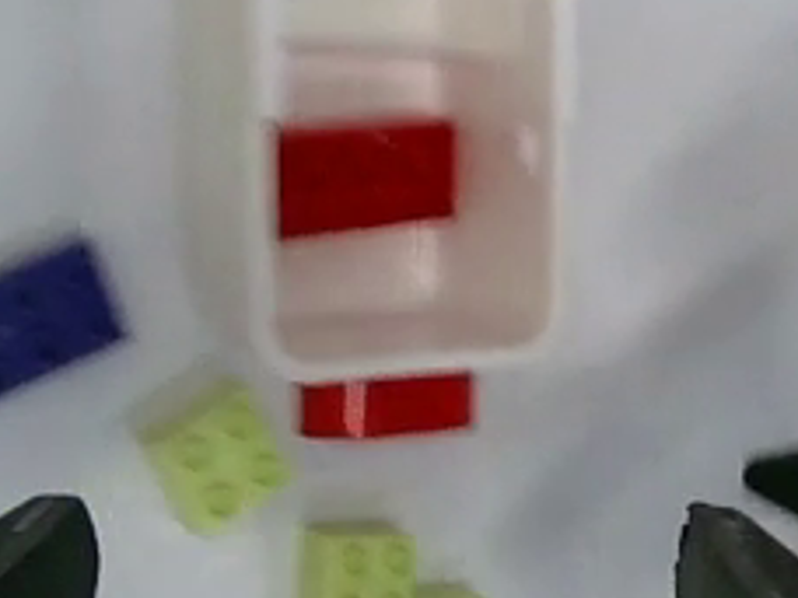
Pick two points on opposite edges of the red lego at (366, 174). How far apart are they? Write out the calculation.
Actual size ≈ 3.0 cm
Opposite edges: (363, 124), (370, 229)
Size in the image = √((370 − 363)² + (229 − 124)²) = 105 px
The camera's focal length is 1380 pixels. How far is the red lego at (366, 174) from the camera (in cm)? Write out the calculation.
Distance = focal length × actual size / size in the image = 1380 × 3.0 / 105 = 39.4 cm
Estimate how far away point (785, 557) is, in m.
0.121
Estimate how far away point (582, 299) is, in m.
0.480
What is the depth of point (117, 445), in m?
0.395
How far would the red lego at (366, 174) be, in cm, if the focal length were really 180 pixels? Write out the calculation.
Distance = focal length × actual size / size in the image = 180 × 3.0 / 105 = 5.1 cm
